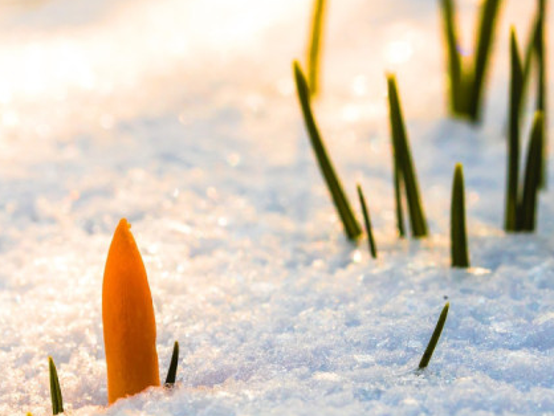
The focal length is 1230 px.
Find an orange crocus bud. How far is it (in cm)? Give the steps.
Location: (127, 319)
Edges: (122, 220), (133, 395)
Apparent size = sqrt((133 - 122)^2 + (395 - 220)^2) = 175 px
Real size ≈ 3.1 cm
Depth = focal length * real size / apparent size = 1230 * 3.1 / 175 = 21.8 cm
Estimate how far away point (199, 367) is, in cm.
24.9
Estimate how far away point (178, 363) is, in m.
0.25
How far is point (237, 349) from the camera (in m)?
0.26
